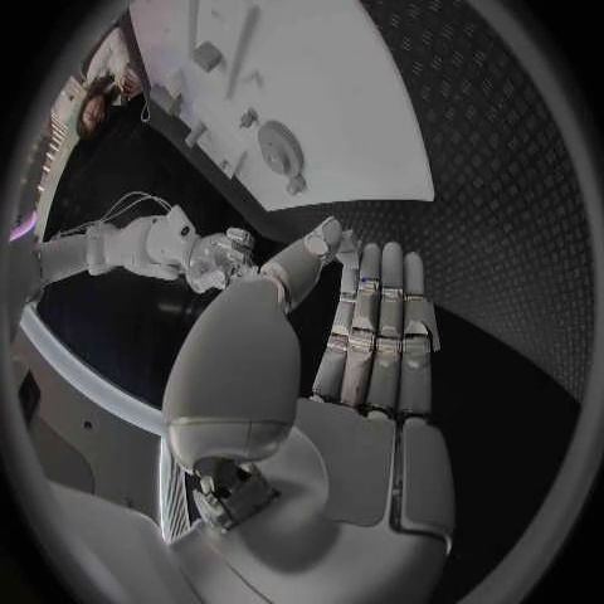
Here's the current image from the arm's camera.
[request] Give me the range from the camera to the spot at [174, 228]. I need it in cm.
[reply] The depth of the spot at [174, 228] is 23.3 cm.
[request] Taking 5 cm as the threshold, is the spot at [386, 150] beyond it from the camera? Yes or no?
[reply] Yes
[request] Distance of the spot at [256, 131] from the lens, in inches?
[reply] The distance from the camera to the spot at [256, 131] is 6.5 in.
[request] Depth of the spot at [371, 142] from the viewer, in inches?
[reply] In camera coordinates, the spot at [371, 142] has a depth of 3.9 in.
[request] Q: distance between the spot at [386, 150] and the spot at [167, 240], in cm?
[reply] The direct distance between the spot at [386, 150] and the spot at [167, 240] works out to 32.8 cm.
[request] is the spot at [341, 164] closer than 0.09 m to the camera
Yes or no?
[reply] No
